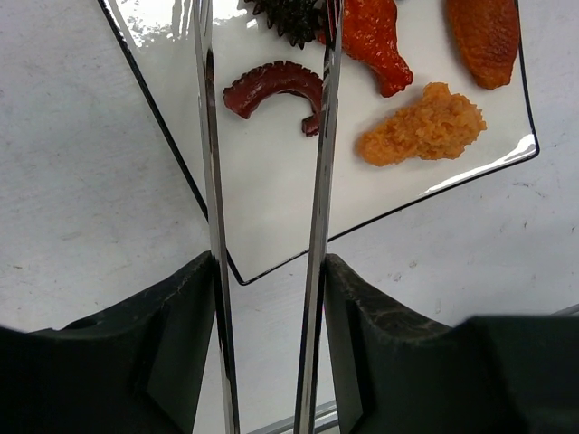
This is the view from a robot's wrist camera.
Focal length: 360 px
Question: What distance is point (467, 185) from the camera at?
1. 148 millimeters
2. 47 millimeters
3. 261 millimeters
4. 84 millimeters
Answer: 3

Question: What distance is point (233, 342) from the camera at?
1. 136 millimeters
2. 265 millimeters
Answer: 2

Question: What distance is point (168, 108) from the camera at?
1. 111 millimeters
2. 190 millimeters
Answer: 2

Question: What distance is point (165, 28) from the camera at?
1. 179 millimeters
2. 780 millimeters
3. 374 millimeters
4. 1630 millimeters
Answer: 1

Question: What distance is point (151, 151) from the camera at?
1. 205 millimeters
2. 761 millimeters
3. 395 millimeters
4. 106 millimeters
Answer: 1

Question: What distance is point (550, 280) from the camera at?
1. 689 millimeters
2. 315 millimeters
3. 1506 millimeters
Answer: 2

